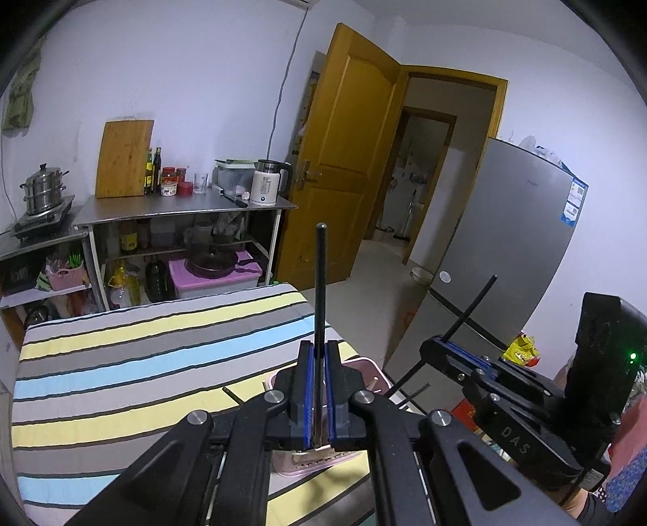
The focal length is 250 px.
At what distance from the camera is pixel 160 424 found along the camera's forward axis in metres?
0.28

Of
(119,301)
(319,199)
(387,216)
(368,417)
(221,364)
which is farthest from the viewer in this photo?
(387,216)

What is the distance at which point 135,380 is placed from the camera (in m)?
0.32

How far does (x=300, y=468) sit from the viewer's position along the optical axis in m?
0.27

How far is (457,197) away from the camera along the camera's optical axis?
2.37 meters

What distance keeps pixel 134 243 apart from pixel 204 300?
1.00 m

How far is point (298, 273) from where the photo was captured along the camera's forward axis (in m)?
1.84

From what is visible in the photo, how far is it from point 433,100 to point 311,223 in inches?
94.00

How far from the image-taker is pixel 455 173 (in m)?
2.31

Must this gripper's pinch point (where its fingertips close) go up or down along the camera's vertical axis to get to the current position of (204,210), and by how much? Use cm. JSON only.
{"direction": "up", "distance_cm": 37.1}

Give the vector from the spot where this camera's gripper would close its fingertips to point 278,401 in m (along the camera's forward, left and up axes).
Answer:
(-0.054, 0.014, -0.005)

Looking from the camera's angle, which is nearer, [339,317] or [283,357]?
[283,357]

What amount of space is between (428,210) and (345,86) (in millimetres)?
1939

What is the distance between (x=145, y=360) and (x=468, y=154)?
3.07m

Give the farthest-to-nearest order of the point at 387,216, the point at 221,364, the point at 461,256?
1. the point at 387,216
2. the point at 461,256
3. the point at 221,364

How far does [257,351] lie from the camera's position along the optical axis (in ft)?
1.54

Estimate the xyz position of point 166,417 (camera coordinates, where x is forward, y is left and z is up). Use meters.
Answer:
(0.291, 0.239, -0.210)

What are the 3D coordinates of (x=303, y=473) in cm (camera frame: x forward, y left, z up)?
(28.1, 2.4, -27.5)

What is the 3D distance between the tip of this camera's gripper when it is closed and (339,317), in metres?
1.70

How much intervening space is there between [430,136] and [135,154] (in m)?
3.33

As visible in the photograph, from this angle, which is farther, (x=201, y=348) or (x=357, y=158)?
(x=357, y=158)

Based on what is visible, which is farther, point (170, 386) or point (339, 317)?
point (339, 317)

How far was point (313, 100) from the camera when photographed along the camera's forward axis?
1150 millimetres

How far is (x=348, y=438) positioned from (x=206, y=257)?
1394 mm

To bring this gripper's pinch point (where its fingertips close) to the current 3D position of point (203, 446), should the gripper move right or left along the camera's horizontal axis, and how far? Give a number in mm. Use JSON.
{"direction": "left", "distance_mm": 33}

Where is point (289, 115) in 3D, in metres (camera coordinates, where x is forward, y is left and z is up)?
(1.440, 0.216, 1.163)

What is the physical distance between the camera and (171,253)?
4.366 feet
